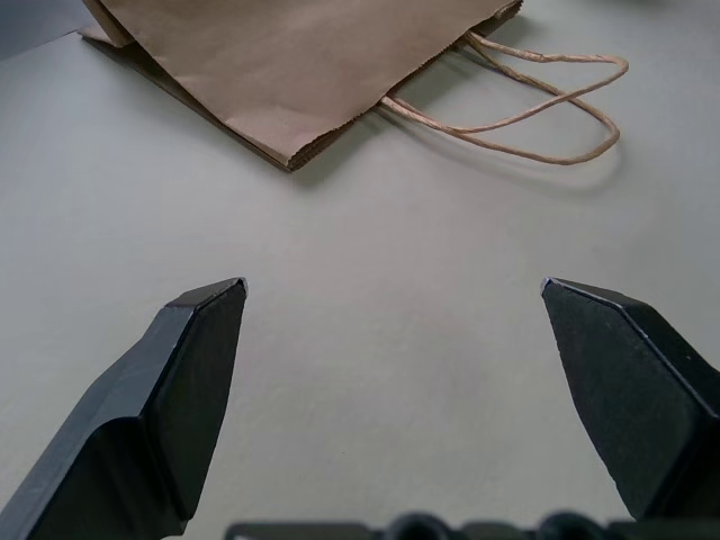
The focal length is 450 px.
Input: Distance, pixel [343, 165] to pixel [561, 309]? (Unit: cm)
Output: ~11.1cm
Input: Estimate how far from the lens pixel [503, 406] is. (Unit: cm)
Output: ~13.2cm
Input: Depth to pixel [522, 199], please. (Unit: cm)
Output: ~17.8cm
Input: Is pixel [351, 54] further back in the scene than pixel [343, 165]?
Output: yes
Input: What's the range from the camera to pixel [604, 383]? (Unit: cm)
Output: ~8.0cm
